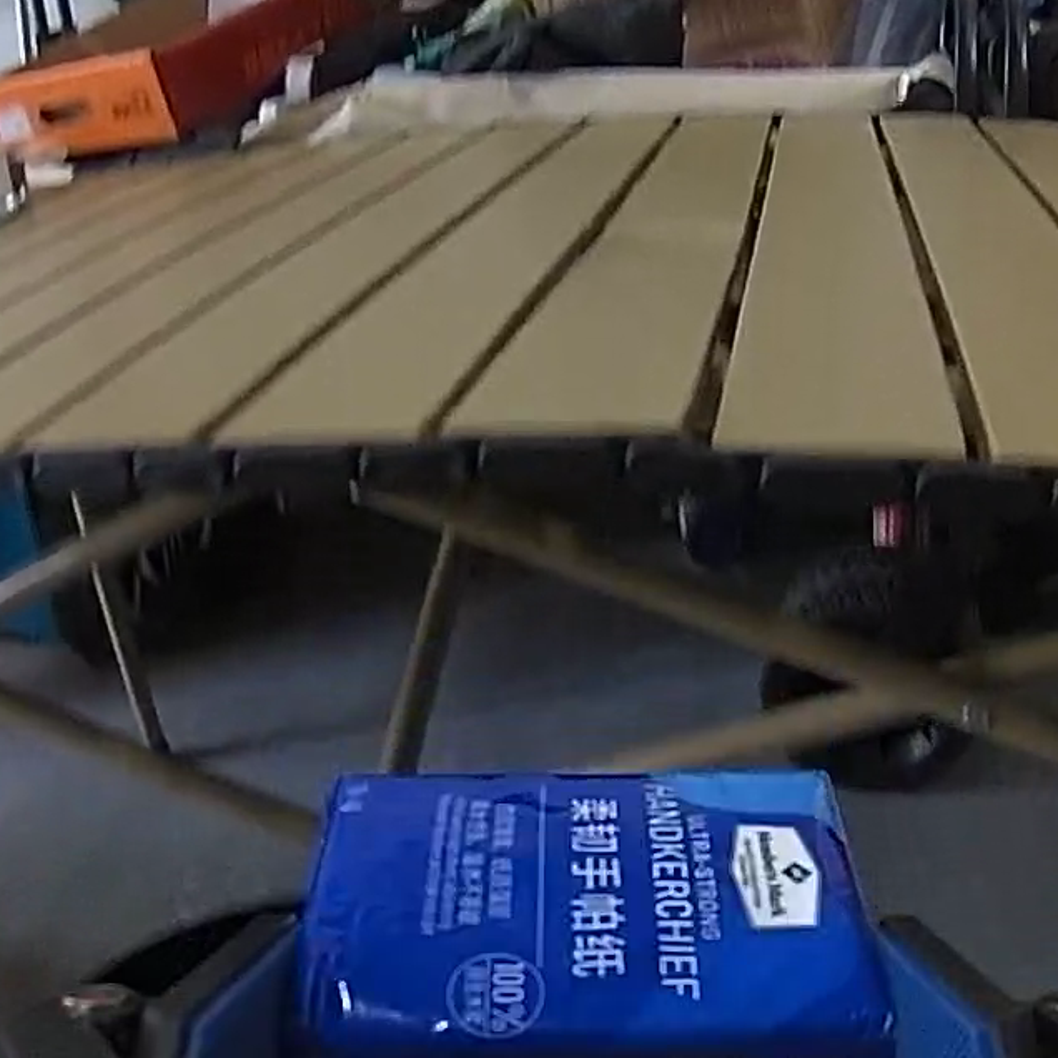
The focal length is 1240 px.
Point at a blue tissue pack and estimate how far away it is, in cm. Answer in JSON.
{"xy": [536, 969], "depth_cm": 12.5}
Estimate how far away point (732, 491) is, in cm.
25.0
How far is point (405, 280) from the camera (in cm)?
39.4
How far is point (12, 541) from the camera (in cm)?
115.8
